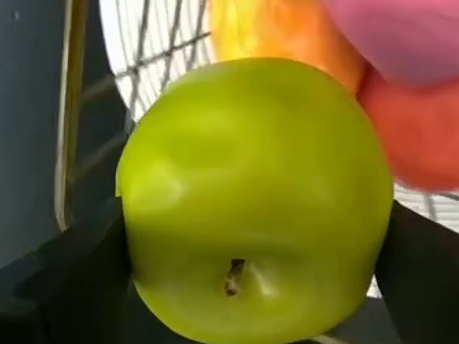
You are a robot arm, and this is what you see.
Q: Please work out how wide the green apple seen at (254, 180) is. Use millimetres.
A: 59 millimetres
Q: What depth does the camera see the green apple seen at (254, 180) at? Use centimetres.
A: 8.2 centimetres.
